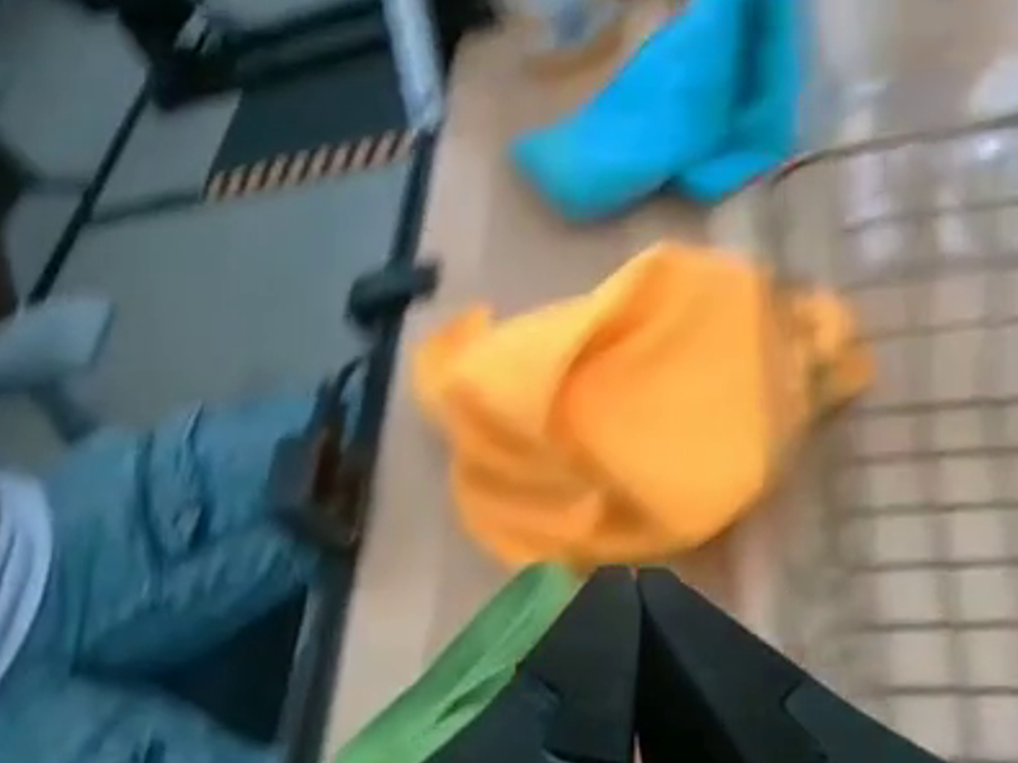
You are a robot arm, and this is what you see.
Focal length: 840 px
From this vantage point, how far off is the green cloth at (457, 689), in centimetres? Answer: about 30.5 centimetres
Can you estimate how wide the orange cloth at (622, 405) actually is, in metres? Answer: about 0.112 metres
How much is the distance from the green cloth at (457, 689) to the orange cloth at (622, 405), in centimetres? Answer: about 12.8 centimetres
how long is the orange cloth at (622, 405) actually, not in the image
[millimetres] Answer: about 190 millimetres
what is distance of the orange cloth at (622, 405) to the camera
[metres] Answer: about 0.340 metres
